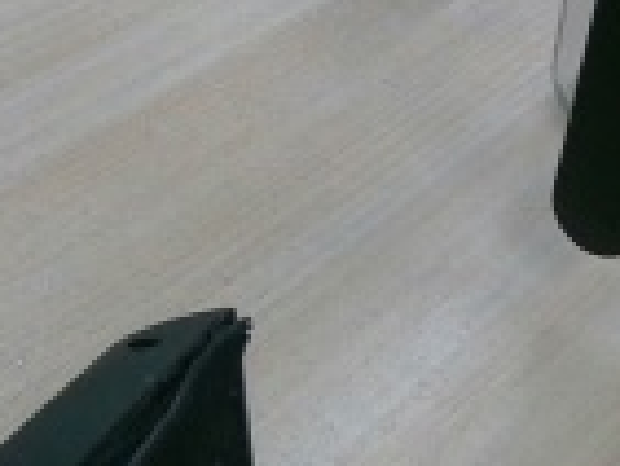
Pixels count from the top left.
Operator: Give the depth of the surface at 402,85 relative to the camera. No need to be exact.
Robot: The camera's distance to the surface at 402,85 comes out to 20 centimeters.
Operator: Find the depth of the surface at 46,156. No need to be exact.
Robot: From the viewpoint of this photo, the surface at 46,156 is 19 centimeters away.
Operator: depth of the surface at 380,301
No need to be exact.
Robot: Along the camera's viewing axis, the surface at 380,301 is 16 centimeters out.
